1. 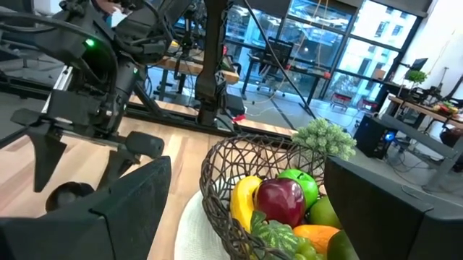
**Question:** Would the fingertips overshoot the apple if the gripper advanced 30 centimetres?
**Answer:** Yes

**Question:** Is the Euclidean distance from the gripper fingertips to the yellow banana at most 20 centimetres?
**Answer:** No

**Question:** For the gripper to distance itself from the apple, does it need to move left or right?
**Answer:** Left

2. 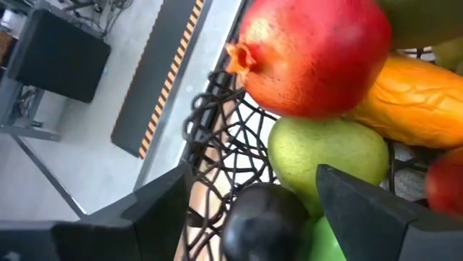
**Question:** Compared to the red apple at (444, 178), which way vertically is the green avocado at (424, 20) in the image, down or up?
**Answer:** Up

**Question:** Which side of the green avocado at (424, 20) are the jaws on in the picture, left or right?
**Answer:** Left

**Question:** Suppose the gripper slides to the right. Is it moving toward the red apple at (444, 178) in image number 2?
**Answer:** Yes

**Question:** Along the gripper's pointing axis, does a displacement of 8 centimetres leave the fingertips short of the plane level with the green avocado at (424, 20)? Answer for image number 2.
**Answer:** No

